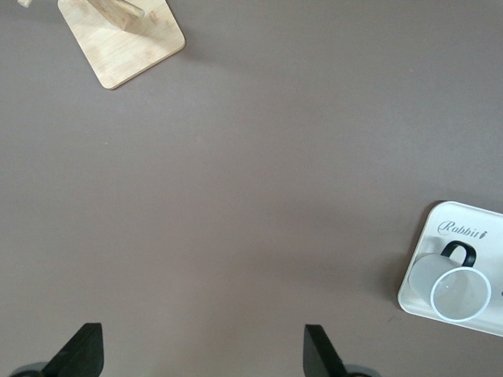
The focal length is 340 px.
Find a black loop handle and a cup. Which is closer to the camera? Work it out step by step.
Black loop handle: at (470, 252), depth ~ 55.4 cm
Cup: at (453, 287), depth ~ 62.0 cm
Compare the depths: 55.4 < 62.0
Answer: black loop handle
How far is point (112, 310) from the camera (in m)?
0.67
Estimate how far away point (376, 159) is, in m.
0.60
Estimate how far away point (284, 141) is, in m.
0.59
